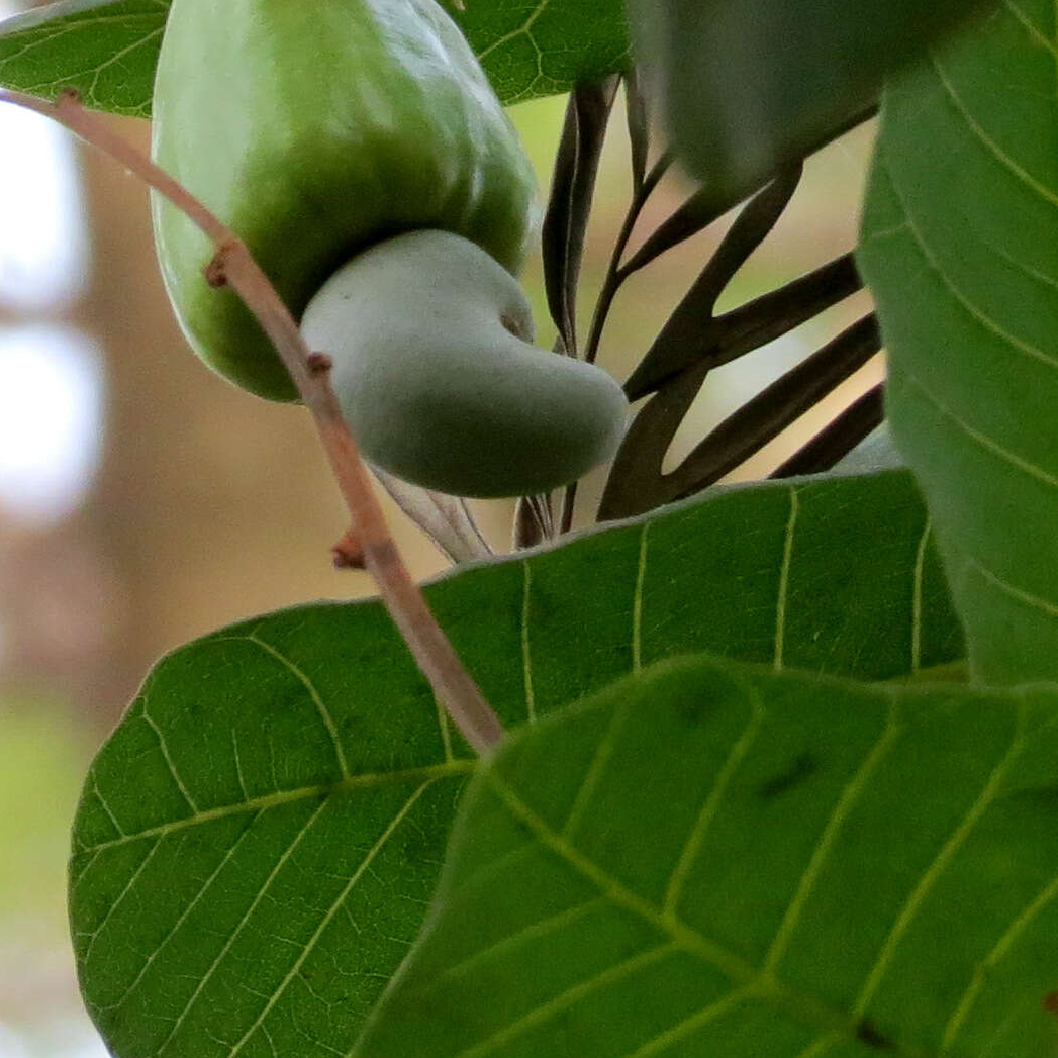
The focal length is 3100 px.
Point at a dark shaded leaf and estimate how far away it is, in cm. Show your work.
Position in the image: (369, 773)
Edges: (78, 970), (904, 474)
Size in pixels = √((904 − 78)² + (970 − 474)²) = 963 px
Actual size ≈ 11.4 cm
Depth = focal length × actual size / size in pixels = 3100 × 11.4 / 963 = 36.7 cm
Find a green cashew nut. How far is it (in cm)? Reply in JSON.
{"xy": [346, 180], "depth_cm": 37.8}
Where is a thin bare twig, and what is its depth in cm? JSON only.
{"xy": [219, 273], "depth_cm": 36.4}
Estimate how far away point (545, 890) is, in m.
0.277
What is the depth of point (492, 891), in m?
0.275
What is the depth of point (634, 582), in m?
0.355
